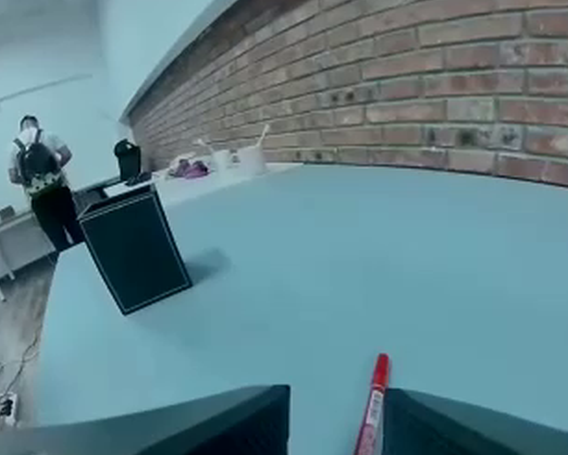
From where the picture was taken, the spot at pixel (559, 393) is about 94mm away.
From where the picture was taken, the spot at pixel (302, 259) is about 313mm away.
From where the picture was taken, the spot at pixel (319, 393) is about 150mm away.
